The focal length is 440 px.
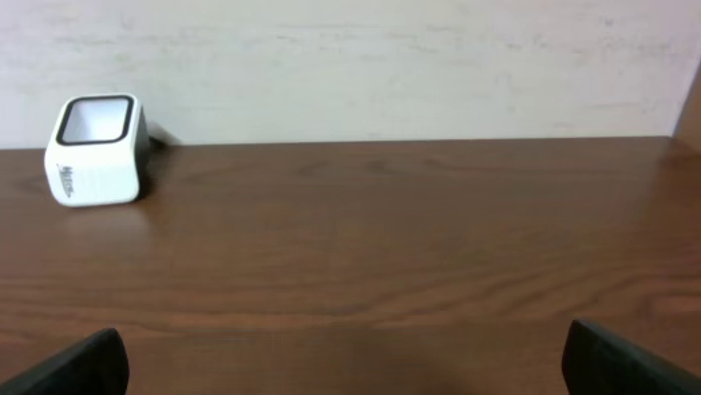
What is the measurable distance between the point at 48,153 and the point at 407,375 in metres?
0.398

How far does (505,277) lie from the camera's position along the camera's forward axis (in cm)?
36.4

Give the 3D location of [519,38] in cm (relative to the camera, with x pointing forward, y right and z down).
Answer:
(55.9, 21.4, -20.2)

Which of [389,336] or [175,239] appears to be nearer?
[389,336]

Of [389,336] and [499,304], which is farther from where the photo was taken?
[499,304]

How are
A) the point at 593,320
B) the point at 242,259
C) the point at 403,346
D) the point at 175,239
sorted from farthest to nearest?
the point at 175,239, the point at 242,259, the point at 593,320, the point at 403,346

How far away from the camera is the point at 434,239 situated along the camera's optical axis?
41.0 centimetres

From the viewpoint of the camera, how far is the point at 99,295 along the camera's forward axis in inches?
13.20

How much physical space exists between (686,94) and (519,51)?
25.6cm

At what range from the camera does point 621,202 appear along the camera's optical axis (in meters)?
0.474

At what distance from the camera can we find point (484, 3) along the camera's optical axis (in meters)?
0.536

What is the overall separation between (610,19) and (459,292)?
17.28 inches

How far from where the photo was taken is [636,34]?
569 millimetres

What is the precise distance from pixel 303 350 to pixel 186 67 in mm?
404

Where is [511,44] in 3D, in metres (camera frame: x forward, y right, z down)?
(0.563, 0.205, -0.194)

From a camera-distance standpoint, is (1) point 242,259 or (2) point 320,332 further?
(1) point 242,259

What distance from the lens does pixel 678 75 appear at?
60.0cm

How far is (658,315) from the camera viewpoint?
1.080 feet

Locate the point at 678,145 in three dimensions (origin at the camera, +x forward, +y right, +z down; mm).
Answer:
(616, 458, -72)

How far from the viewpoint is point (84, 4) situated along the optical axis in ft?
1.634

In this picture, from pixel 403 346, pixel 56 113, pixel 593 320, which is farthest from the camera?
pixel 56 113

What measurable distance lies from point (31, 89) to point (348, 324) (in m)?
0.516

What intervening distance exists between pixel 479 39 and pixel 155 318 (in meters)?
0.485
